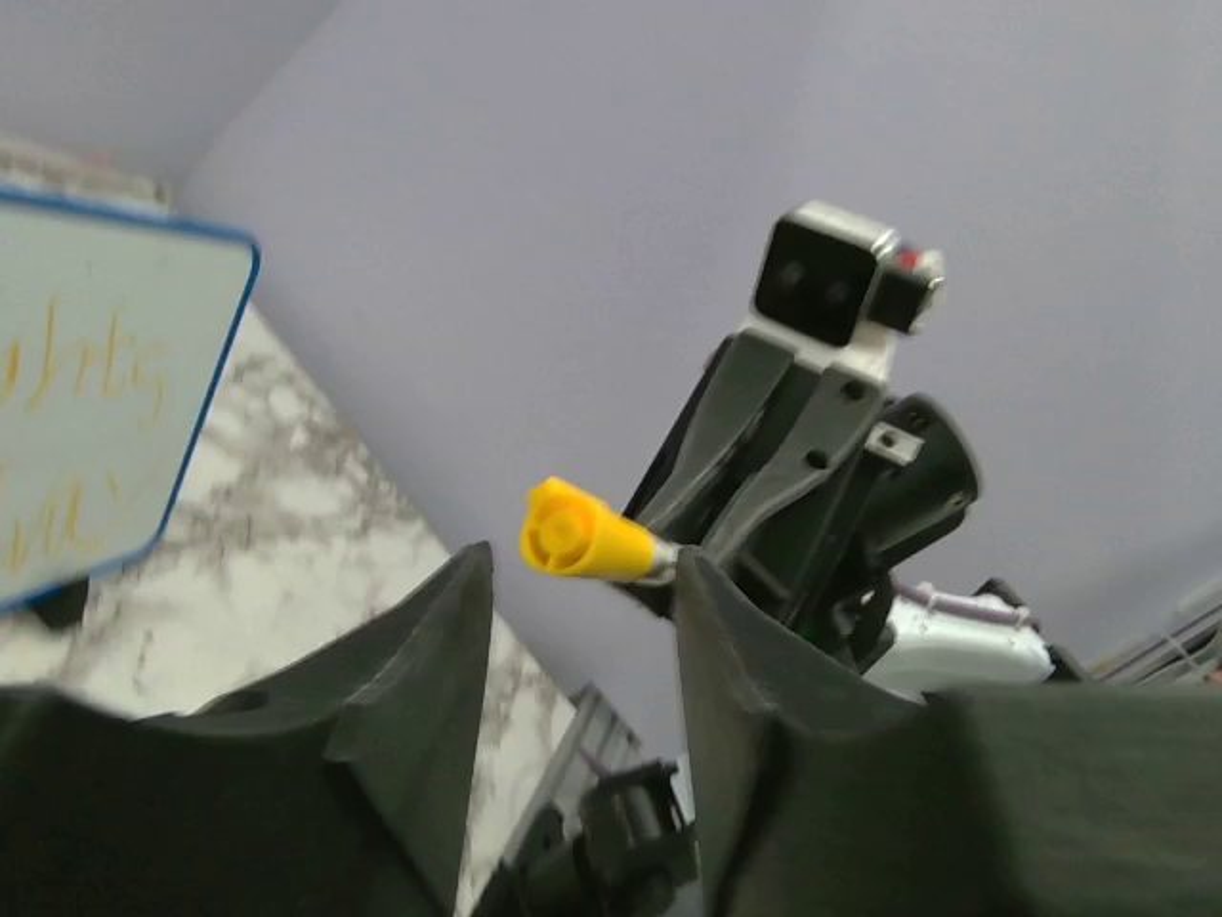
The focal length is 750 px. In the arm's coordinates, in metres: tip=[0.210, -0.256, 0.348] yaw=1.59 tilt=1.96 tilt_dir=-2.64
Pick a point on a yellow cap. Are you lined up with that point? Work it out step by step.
Yellow cap: pixel (575, 535)
Where the gripper would land, going straight down: below the picture
Offset right in the picture ≈ -0.015 m
Offset up in the picture ≈ -0.042 m, after correcting for the viewing angle (in raw pixels, the point is above the landing spot)
Picture right, in the arm's axes = (cos(yaw), sin(yaw)) = (cos(1.59), sin(1.59)) = (-0.019, 1.000)
Picture up, in the arm's axes = (-sin(yaw), cos(yaw)) = (-1.000, -0.019)
Move = offset right · picture right + offset up · picture up = -0.015 · (-0.019, 1.000) + (-0.042) · (-1.000, -0.019) = (0.042, -0.014) m
Target = tip + move = (0.210, -0.256) + (0.042, -0.014) = (0.252, -0.270) m
Length of the move = √(0.042² + (-0.014)²) = 0.044 m
Lined up (within 0.02 m)? 0.044 ≥ 0.02, so no
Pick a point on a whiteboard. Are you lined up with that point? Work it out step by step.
Whiteboard: pixel (121, 304)
Where the gripper would land, going straight down: below the picture
Offset right in the picture ≈ -0.177 m
Offset up in the picture ≈ 0.210 m
Picture right, in the arm's axes = (cos(yaw), sin(yaw)) = (cos(1.59), sin(1.59)) = (-0.019, 1.000)
Picture up, in the arm's axes = (-sin(yaw), cos(yaw)) = (-1.000, -0.019)
Move = offset right · picture right + offset up · picture up = -0.177 · (-0.019, 1.000) + 0.210 · (-1.000, -0.019) = (-0.207, -0.181) m
Target = tip + move = (0.210, -0.256) + (-0.207, -0.181) = (0.003, -0.437) m
Length of the move = √((-0.207)² + (-0.181)²) = 0.275 m
Lined up (within 0.02 m)? 0.275 ≥ 0.02, so no
